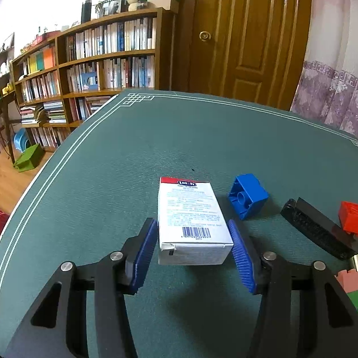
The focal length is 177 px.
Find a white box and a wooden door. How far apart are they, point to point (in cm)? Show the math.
White box: pixel (191, 223), depth ≈ 10.9 cm
Wooden door: pixel (245, 42), depth ≈ 82.9 cm
Difference in the image plane ≈ 93.4 cm
Depth difference = 82.9 - 10.9 = 72.0 cm
Total distance = √(difference in the image plane² + depth difference²) = √(93.4² + 72.0²) = 117.9 cm
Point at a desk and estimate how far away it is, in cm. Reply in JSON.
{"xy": [125, 162], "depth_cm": 21.6}
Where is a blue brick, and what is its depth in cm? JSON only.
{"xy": [247, 196], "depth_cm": 15.5}
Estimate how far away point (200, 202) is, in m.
0.13
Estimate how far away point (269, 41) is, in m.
0.79
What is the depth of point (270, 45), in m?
0.80
